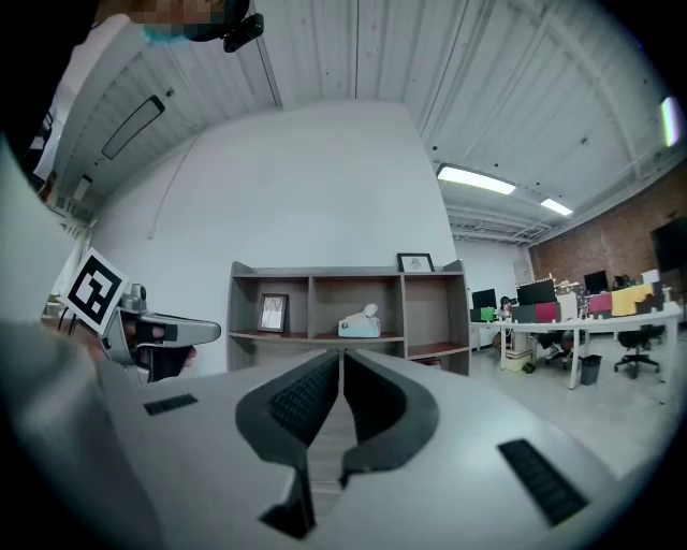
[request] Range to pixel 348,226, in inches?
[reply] 28.2 in.
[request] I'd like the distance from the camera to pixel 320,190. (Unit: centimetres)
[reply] 77.0 cm.
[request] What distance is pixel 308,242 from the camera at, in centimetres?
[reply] 70.2 cm.
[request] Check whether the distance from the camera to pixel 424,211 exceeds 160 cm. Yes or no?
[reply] No.
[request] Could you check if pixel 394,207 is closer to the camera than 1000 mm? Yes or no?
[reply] Yes.
